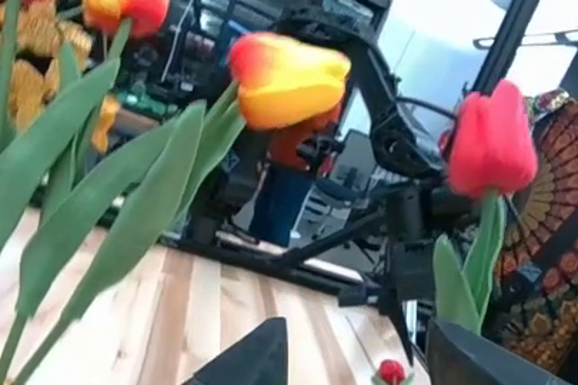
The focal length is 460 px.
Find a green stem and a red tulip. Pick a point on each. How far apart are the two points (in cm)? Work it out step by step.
Green stem: at (20, 320), depth ≈ 19.0 cm
Red tulip: at (493, 154), depth ≈ 17.1 cm
Gap in the image plane ≈ 19.9 cm
Depth gap = 19.0 - 17.1 = 1.9 cm
Distance = √(gap in the image plane² + depth gap²) = √(19.9² + 1.9²) = 20.0 cm
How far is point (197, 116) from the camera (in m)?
0.147
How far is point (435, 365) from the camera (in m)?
0.099
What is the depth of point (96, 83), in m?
0.183
